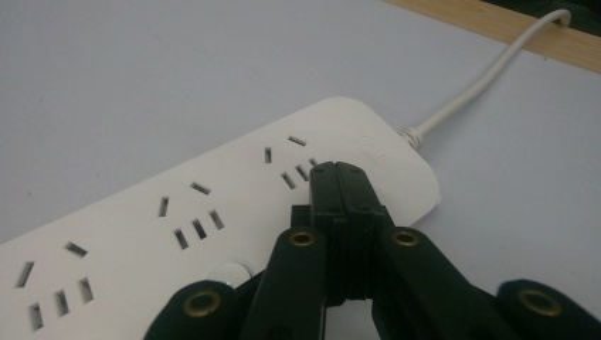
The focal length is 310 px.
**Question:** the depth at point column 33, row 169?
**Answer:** Approx. 14.8 centimetres

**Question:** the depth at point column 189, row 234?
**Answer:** Approx. 10.5 centimetres

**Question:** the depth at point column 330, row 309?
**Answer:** Approx. 11.4 centimetres

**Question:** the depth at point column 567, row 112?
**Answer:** Approx. 19.6 centimetres

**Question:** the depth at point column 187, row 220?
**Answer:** Approx. 10.8 centimetres

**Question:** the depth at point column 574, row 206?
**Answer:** Approx. 15.6 centimetres

